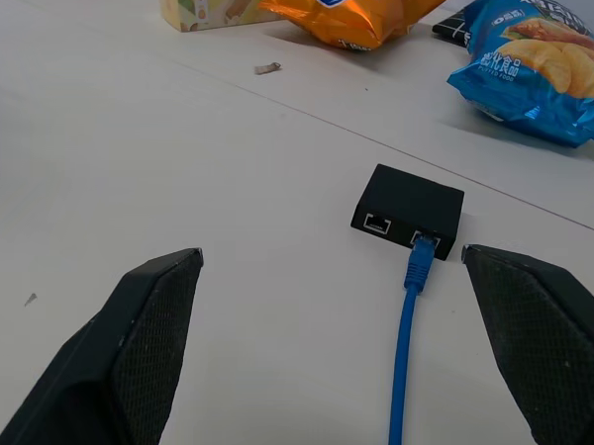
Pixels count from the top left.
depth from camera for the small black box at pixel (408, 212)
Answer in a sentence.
The small black box at pixel (408, 212) sits 21.8cm from the camera.

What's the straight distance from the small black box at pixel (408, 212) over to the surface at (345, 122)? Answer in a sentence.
The small black box at pixel (408, 212) and the surface at (345, 122) sit about 12.8cm from each other.

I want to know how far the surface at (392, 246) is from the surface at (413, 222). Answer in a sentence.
Between the surface at (392, 246) and the surface at (413, 222), the distance is 1.9cm.

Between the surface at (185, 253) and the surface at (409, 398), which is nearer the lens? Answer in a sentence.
In the depth comparison of the surface at (409, 398) and the surface at (185, 253), the closer one is the surface at (185, 253).

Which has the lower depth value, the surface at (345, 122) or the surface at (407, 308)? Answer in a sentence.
Comparing the surface at (345, 122) with the surface at (407, 308), the nearer to the camera is the surface at (407, 308).

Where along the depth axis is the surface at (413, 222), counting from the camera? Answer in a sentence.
The depth of the surface at (413, 222) is 21.2cm.

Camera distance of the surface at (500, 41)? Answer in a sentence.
Relative to the camera, the surface at (500, 41) sits at a depth of 30.9cm.

